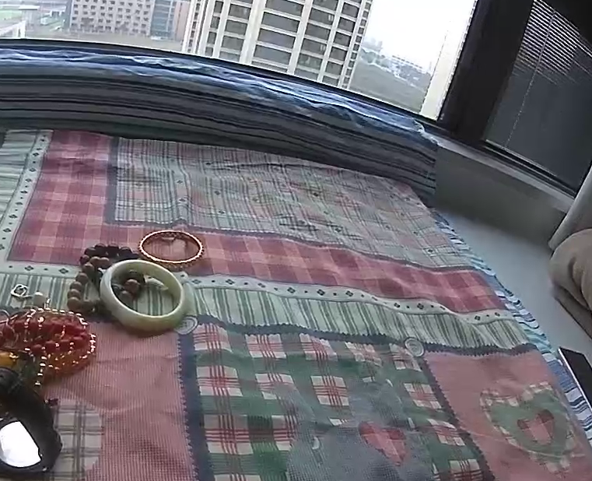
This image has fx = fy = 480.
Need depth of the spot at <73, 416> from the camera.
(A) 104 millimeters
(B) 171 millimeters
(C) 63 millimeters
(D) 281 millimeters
D
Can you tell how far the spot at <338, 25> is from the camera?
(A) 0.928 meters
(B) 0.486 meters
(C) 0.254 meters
A
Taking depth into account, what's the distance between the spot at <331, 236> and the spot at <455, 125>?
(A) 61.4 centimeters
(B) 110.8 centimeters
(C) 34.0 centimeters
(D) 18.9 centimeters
A
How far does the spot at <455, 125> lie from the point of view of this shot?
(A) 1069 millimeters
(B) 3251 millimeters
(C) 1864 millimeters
A
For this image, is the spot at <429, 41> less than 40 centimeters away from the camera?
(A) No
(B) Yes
A
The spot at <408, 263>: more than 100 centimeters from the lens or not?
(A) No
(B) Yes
A
